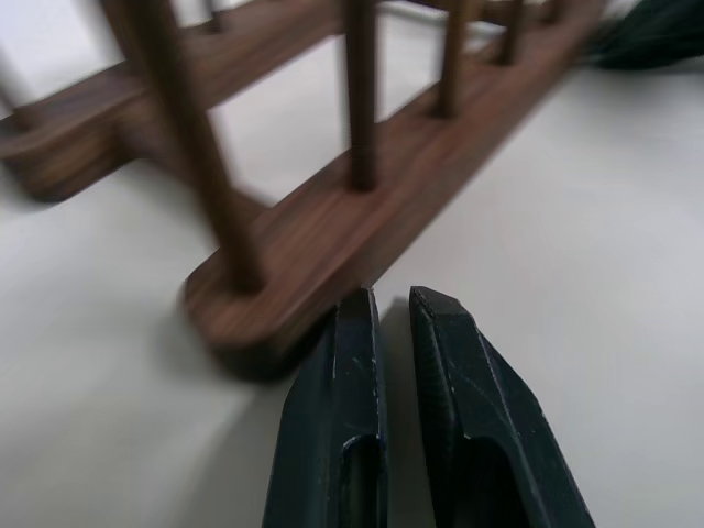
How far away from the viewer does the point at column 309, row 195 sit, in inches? approx. 4.1 inches
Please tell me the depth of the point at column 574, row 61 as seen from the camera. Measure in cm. approx. 17.5 centimeters
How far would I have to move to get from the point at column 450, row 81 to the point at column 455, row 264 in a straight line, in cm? approx. 4.9 centimeters
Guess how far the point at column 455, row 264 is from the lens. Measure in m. approx. 0.115 meters
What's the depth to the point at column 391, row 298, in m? approx. 0.102 meters
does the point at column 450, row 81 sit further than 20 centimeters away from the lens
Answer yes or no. no
